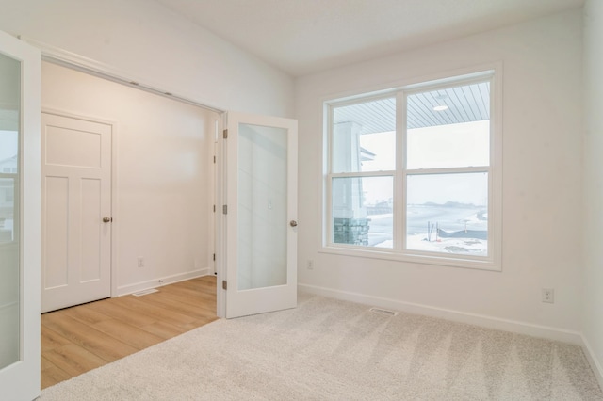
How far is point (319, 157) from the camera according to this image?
3.96 metres

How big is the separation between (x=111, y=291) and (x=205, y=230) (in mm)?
1566

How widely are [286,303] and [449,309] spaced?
1634 mm

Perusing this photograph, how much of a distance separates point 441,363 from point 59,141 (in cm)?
419

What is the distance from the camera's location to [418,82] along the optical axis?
10.9ft

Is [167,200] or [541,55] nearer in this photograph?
[541,55]

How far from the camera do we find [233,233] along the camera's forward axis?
315 centimetres

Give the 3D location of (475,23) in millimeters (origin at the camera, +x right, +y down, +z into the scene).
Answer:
(1534, -1567, 2824)

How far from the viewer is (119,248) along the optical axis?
394 centimetres

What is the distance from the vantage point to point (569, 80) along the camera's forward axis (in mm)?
2654

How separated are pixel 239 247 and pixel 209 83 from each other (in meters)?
1.63

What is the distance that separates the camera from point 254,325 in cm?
294

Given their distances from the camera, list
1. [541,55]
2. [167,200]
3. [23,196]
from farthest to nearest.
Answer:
1. [167,200]
2. [541,55]
3. [23,196]

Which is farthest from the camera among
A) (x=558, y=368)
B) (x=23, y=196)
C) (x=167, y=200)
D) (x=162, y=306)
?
(x=167, y=200)

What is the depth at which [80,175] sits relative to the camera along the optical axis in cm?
361

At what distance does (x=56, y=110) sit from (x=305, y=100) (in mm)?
2775

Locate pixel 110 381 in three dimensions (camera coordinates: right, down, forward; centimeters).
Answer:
(-120, 114, 202)

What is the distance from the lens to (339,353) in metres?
2.40

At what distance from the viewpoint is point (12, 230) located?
5.91 feet

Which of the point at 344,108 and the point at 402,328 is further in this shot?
the point at 344,108

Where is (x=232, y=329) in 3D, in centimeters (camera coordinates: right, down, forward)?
(-61, 114, 283)

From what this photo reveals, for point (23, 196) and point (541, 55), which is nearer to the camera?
point (23, 196)

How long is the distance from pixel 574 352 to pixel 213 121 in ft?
16.4
